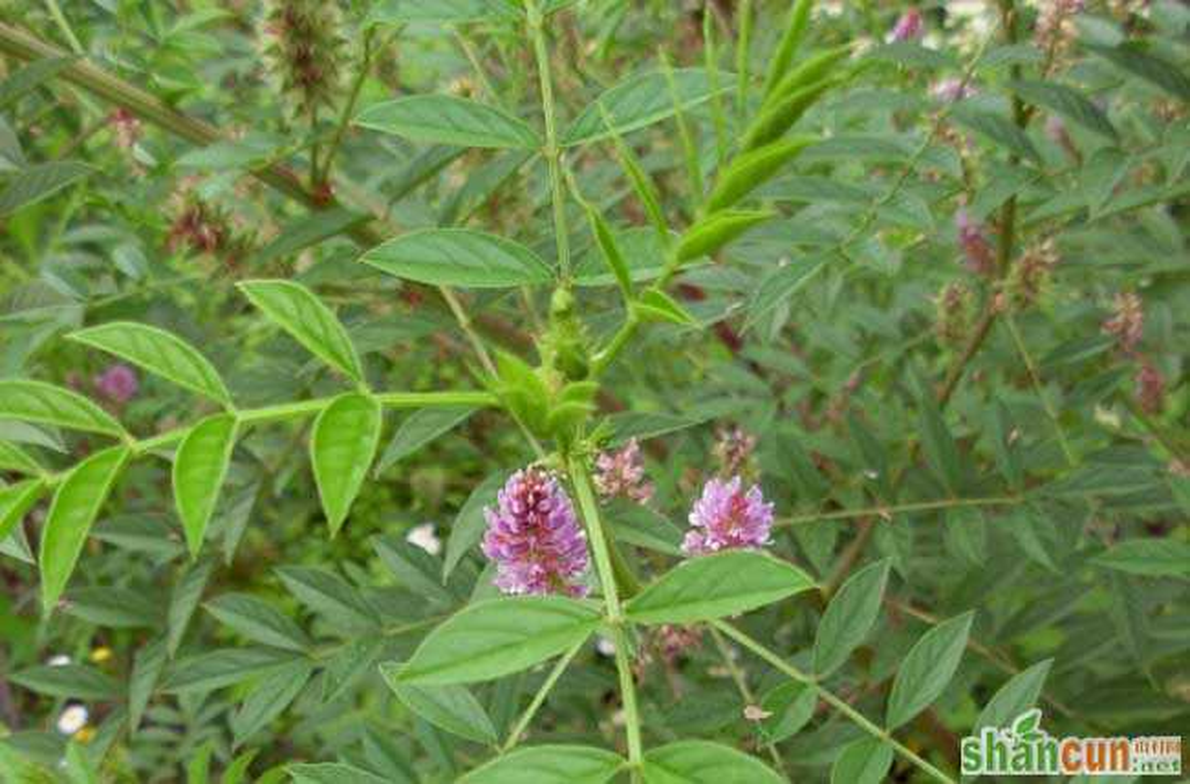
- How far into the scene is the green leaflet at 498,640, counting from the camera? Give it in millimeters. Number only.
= 408
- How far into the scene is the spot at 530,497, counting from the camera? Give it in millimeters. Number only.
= 486
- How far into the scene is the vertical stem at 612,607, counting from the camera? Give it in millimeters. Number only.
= 423
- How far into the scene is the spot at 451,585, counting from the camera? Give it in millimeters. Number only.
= 615
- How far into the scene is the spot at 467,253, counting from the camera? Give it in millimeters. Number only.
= 479
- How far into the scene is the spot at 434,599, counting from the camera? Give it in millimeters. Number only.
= 610
